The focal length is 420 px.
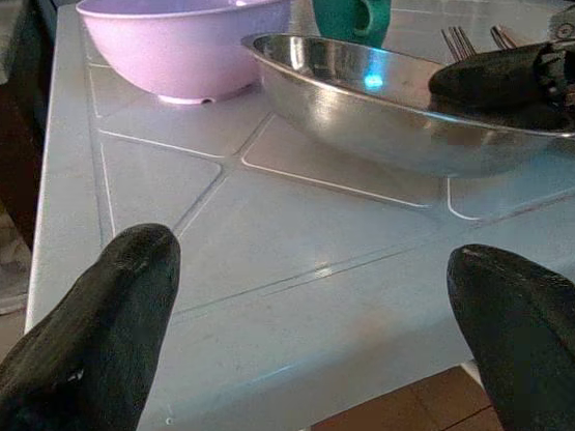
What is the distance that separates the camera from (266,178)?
20.6 centimetres

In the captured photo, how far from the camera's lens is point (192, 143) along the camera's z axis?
240 mm

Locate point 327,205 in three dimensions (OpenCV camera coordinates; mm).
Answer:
(18, -4, 186)

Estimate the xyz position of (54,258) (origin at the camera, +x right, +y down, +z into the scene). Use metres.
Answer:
(-0.093, 0.017, 0.163)

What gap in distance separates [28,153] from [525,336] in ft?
1.626

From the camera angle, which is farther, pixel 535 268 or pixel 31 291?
pixel 31 291

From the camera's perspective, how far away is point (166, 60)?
0.788ft

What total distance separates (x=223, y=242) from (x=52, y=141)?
154 millimetres

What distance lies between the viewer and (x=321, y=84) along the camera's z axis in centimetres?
15.6

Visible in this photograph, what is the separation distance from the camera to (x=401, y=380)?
0.140m

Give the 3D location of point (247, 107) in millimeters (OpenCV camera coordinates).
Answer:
(-27, -71, 276)

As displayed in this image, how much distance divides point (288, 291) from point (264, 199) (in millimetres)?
59

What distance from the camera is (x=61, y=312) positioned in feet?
0.208

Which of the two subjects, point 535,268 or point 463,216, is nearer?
point 535,268

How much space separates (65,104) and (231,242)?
0.696ft

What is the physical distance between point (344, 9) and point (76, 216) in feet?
0.760

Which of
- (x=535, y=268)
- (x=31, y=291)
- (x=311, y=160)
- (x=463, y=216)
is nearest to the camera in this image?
(x=535, y=268)

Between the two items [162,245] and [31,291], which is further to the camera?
[31,291]

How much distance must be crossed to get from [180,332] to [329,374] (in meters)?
0.049

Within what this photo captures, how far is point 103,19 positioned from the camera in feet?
0.756

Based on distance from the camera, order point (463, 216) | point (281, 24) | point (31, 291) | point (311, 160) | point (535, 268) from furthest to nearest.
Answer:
point (281, 24) → point (311, 160) → point (463, 216) → point (31, 291) → point (535, 268)

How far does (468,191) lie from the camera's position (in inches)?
7.69

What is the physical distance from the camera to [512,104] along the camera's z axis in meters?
0.206
